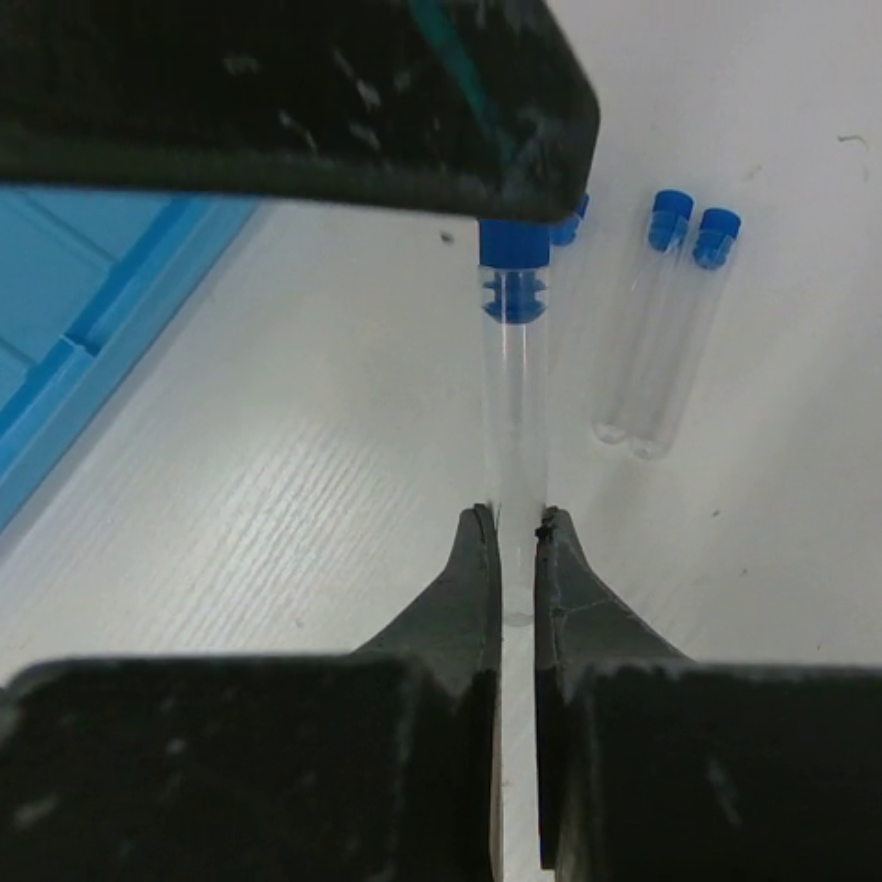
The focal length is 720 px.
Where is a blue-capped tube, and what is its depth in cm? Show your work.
Pixel: (662, 248)
Edges: (599, 439), (673, 192)
Size in pixels = √((673 - 599)² + (439 - 192)²) = 258 px
Real size ≈ 8.3 cm
Depth = focal length × real size / size in pixels = 720 × 8.3 / 258 = 23.2 cm
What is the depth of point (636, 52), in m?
0.246
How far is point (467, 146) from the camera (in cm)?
6.4
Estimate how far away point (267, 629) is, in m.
0.226
